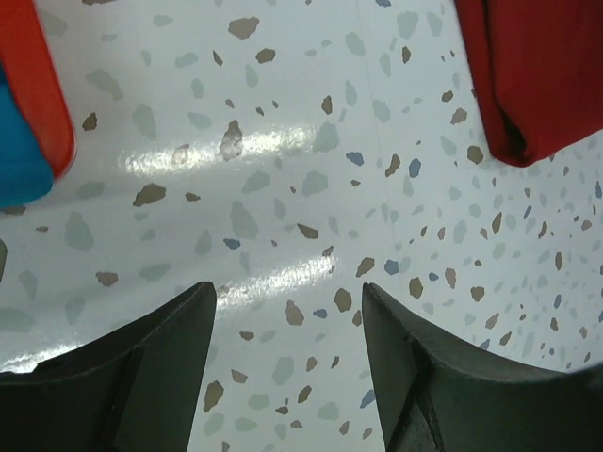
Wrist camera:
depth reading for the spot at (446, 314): 32.6 centimetres
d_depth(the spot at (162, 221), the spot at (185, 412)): 10.4 centimetres
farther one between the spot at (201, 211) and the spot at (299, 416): The spot at (299, 416)
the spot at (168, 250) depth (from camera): 21.7 centimetres
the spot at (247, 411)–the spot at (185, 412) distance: 15.6 centimetres
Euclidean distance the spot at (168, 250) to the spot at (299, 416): 15.5 centimetres
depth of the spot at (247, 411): 24.9 centimetres
